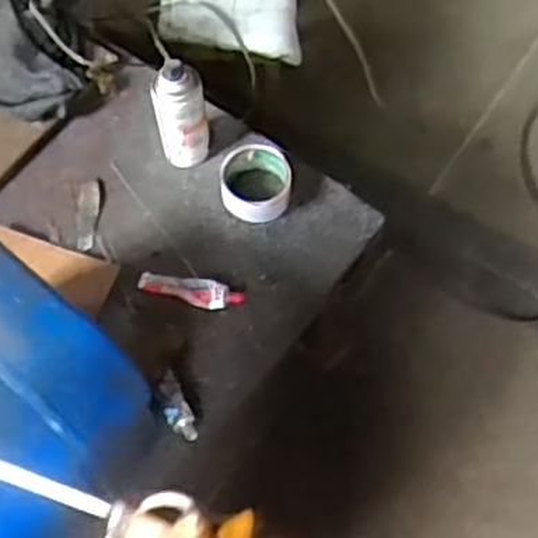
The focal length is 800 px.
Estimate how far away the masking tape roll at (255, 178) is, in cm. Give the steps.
Edge pixels: (255, 142), (256, 224)
Real size ≈ 9.9 cm
Size in the image = √((256 − 255)² + (224 − 142)²) = 82 px
Distance from the camera = focal length × real size ÷ size in the image = 800 × 9.9 ÷ 82 = 96.6 cm
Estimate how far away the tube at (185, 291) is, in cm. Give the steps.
Edge pixels: (140, 276), (243, 302)
Real size ≈ 12.2 cm
Size in the image = √((243 − 140)² + (302 − 276)²) = 106 px
Distance from the camera = focal length × real size ÷ size in the image = 800 × 12.2 ÷ 106 = 92.1 cm
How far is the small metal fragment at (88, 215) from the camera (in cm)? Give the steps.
Edge pixels: (91, 180), (85, 251)
Real size ≈ 9.0 cm
Size in the image = √((91 − 85)² + (251 − 180)²) = 71 px
Distance from the camera = focal length × real size ÷ size in the image = 800 × 9.0 ÷ 71 = 101.4 cm
